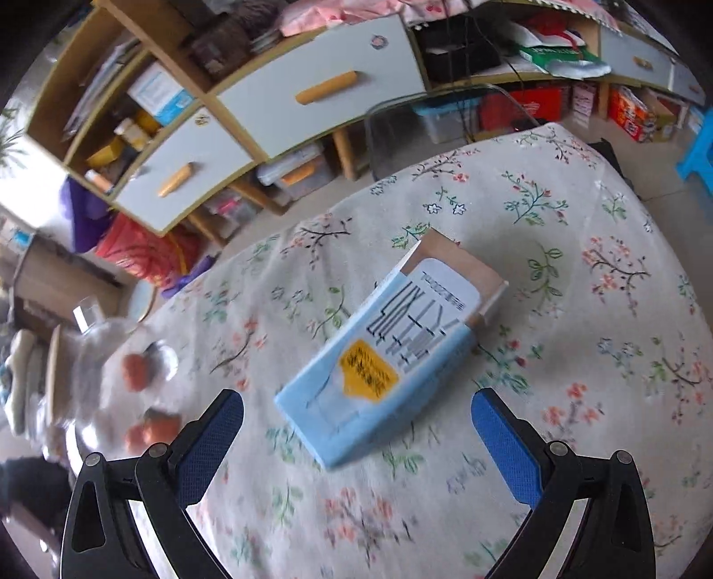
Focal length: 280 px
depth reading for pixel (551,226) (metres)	0.135
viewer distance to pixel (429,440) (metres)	0.128
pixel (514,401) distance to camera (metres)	0.118
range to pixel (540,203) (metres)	0.142
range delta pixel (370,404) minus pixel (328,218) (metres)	-0.083
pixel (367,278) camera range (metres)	0.171
